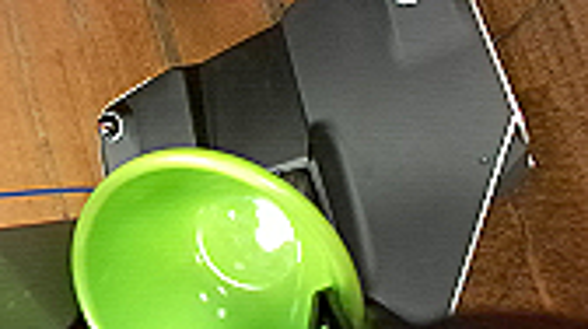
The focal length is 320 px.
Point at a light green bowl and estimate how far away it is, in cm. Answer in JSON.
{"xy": [208, 250], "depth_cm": 15.7}
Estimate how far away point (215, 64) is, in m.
0.552
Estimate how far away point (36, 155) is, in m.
1.089
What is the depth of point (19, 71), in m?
1.089
